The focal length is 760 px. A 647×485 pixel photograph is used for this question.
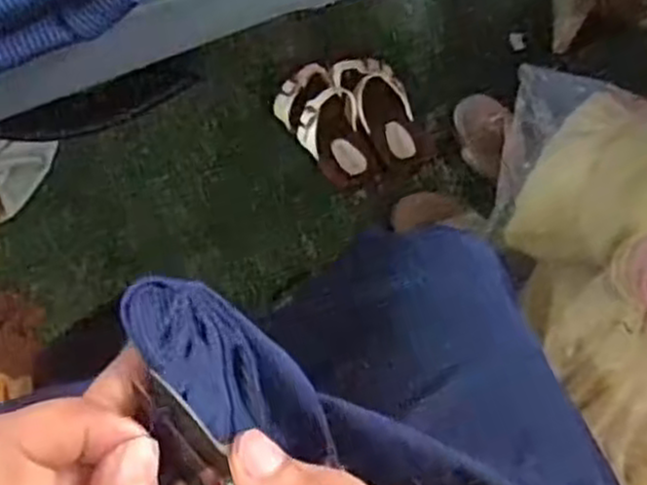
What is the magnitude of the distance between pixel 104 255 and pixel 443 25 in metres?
0.636

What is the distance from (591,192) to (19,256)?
0.723 metres

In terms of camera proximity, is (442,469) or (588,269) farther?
(588,269)

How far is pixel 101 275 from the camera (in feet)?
3.362

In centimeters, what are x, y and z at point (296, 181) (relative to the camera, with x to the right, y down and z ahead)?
(-3.8, -8.7, 107.5)

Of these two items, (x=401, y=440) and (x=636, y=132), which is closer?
(x=401, y=440)

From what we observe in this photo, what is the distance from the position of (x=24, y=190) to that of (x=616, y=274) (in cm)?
75.9

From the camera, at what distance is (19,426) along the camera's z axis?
0.191 metres

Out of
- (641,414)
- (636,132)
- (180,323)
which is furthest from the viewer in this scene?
(636,132)

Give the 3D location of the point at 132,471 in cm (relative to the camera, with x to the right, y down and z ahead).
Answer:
(-5.2, 6.2, 21.0)

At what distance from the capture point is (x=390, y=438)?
0.366 metres

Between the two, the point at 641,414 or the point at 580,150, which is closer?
the point at 641,414

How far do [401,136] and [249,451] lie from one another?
0.894 metres

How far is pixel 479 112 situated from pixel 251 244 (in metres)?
0.387

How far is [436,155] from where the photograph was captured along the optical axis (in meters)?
1.080

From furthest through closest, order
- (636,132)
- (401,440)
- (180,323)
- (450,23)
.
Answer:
(450,23) → (636,132) → (401,440) → (180,323)

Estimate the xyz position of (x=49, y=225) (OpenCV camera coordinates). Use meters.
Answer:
(-0.375, -0.024, 1.033)

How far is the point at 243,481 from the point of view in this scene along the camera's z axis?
0.687 ft

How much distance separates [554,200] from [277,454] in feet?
2.310

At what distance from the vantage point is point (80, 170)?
1.052 m

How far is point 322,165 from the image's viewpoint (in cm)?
106.4

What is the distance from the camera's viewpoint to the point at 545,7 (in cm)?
118.5

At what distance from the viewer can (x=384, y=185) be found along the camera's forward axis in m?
1.074
